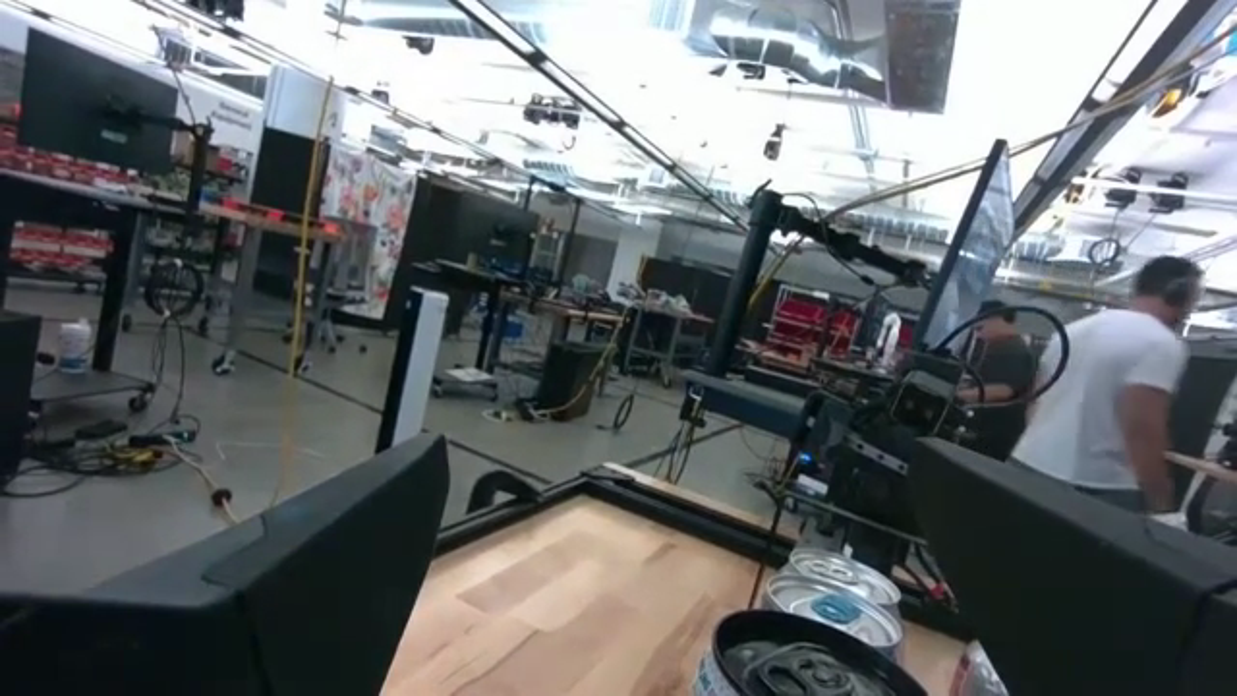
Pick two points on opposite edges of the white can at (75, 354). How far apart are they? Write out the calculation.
True size ≈ 20.4 cm
Endpoints: (75, 323), (75, 372)
Apparent size = 372 - 323 = 49 px
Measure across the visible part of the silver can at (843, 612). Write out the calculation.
True size ≈ 5.3 cm
Endpoints: (769, 581), (901, 636)
Apparent size = √((901 - 769)² + (636 - 581)²) = 143 px
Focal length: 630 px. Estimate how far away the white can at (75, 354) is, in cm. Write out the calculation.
Distance from the camera = focal length · true size / apparent size = 630 · 20.4 / 49 = 262.3 cm
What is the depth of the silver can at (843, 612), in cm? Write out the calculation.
Distance from the camera = focal length · true size / apparent size = 630 · 5.3 / 143 = 23.3 cm
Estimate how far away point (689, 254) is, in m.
5.101
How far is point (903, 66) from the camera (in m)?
3.552
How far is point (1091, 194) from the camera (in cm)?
446.2
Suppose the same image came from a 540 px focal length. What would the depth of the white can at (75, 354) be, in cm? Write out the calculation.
Distance from the camera = focal length · true size / apparent size = 540 · 20.4 / 49 = 224.8 cm
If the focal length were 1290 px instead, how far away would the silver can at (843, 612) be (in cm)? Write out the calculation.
Distance from the camera = focal length · true size / apparent size = 1290 · 5.3 / 143 = 47.8 cm
